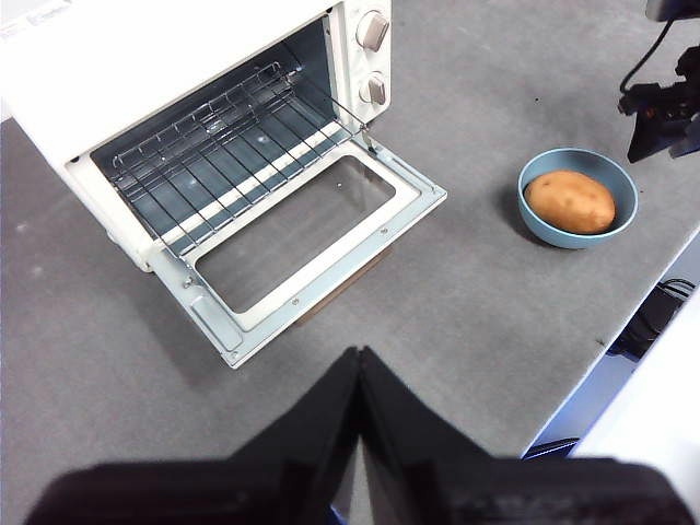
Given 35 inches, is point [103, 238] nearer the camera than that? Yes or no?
Yes

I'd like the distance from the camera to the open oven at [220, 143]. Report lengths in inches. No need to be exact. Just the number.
24

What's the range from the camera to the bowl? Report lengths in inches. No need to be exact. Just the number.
21

